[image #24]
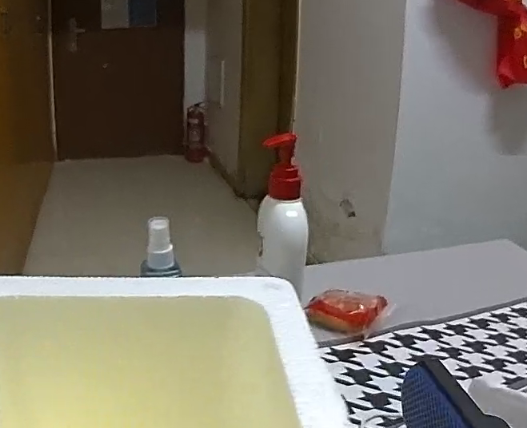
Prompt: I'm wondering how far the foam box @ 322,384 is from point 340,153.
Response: 1.70 m.

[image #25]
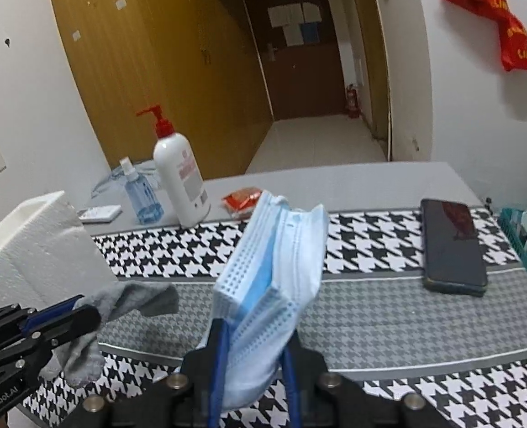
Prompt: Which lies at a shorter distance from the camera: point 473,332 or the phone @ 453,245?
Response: Point 473,332.

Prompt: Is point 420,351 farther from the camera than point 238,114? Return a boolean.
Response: False

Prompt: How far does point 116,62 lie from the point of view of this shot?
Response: 1.23 m.

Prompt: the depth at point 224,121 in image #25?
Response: 2.11 m.

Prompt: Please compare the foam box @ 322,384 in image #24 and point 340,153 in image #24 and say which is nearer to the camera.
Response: The foam box @ 322,384 in image #24.

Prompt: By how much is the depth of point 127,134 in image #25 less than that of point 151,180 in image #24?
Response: 1.81 m.

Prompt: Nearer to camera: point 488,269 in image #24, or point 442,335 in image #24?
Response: Point 442,335 in image #24.

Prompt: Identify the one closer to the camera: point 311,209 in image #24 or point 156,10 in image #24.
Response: Point 311,209 in image #24.

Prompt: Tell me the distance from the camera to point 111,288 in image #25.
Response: 0.17 m.

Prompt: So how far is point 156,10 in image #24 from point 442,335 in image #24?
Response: 3.62 m.

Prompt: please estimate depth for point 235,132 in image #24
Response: 3.06 m.

